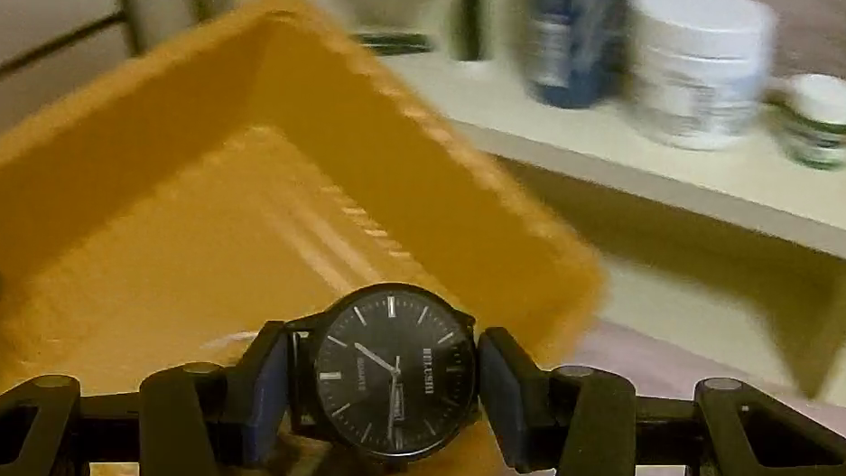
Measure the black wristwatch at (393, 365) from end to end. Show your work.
Physical size ≈ 3.3 cm
Opposite edges: (386, 283), (402, 462)
Size in pixels = √((402 − 386)² + (462 − 283)²) = 180 px
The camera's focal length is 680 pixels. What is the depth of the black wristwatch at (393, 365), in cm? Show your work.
Distance from the camera = focal length × physical size ÷ size in pixels = 680 × 3.3 ÷ 180 = 12.5 cm
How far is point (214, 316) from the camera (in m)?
0.278
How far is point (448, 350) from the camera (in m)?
0.121
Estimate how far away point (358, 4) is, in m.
0.429
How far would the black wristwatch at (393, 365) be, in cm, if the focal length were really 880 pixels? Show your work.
Distance from the camera = focal length × physical size ÷ size in pixels = 880 × 3.3 ÷ 180 = 16.1 cm
